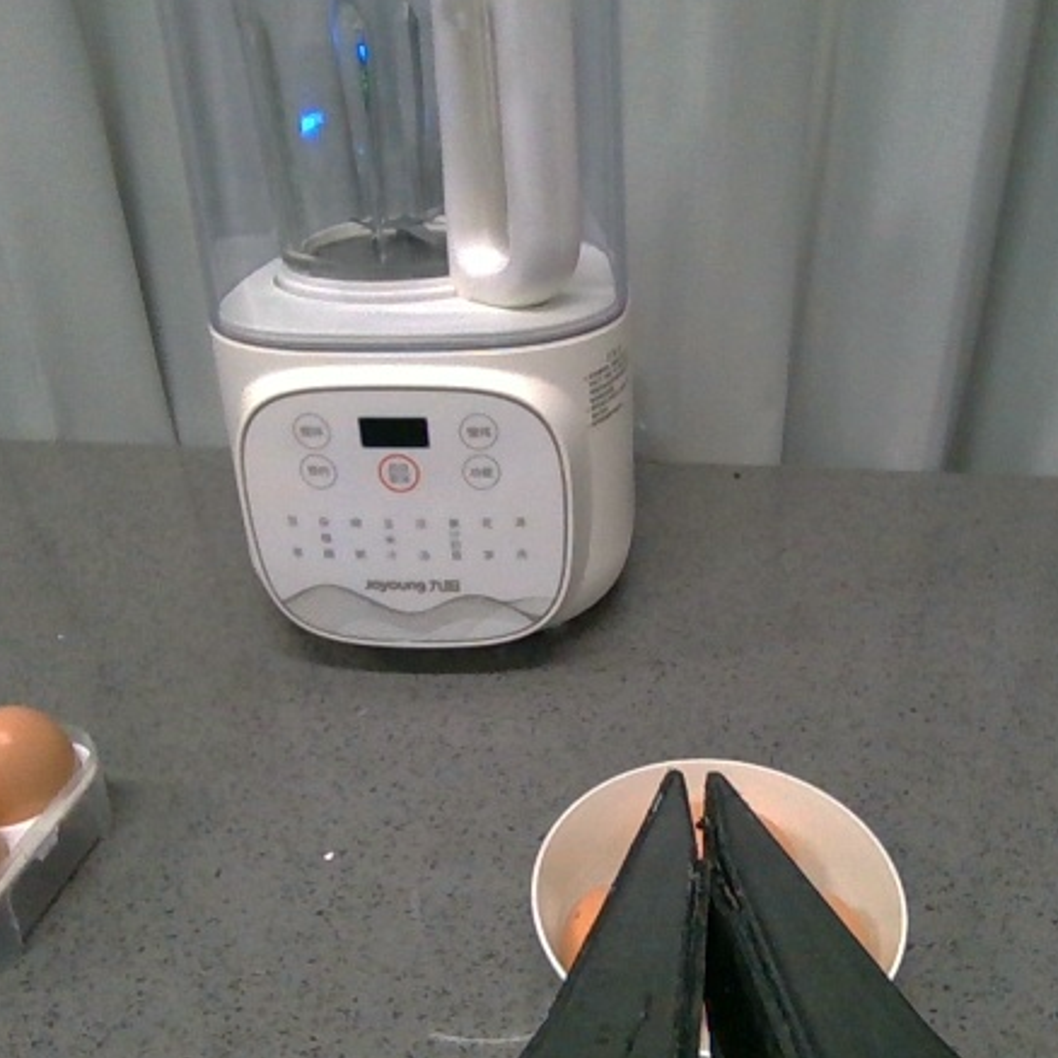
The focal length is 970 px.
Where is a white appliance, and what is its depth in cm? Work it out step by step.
Position in the image: (399, 385)
Endpoints: (214, 321), (624, 304)
Apparent size = √((624 − 214)² + (321 − 304)²) = 410 px
True size ≈ 18.4 cm
Depth = focal length × true size ÷ apparent size = 970 × 18.4 ÷ 410 = 43.5 cm
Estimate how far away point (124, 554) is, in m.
0.600
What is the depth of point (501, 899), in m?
0.361
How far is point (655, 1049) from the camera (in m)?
0.064
